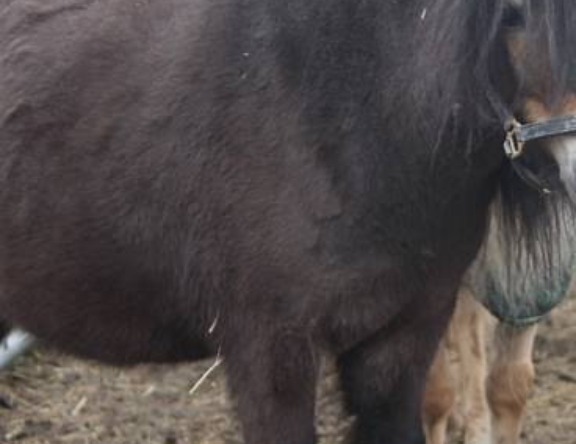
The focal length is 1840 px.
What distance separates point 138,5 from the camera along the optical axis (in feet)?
12.8

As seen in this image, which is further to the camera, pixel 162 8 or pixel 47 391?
pixel 47 391

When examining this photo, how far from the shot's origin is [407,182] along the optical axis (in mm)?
3547

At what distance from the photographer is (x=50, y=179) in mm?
3875

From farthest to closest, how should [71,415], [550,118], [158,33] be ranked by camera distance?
[71,415] → [158,33] → [550,118]

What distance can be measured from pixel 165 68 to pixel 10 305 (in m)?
0.67

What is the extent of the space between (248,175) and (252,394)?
1.42 feet

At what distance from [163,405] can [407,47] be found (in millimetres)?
2334

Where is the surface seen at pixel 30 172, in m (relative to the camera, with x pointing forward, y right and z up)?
(3.90, -0.54, 0.10)

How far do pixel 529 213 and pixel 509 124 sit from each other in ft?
1.36

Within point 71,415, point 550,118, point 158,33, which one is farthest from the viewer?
point 71,415

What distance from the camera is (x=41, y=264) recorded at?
3906 millimetres

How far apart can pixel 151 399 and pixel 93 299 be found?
1776 millimetres

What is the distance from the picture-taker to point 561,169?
10.7ft

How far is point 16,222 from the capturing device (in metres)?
3.92

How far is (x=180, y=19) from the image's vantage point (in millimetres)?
3814

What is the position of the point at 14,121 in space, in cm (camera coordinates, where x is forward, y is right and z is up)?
(393, -58, 21)

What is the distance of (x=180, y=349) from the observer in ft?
12.8

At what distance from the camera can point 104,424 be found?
213 inches

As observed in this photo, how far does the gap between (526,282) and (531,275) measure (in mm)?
50

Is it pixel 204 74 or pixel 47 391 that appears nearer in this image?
pixel 204 74

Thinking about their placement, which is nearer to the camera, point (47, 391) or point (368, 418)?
point (368, 418)

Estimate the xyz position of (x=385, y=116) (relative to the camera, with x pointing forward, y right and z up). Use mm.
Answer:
(3538, 188, 203)
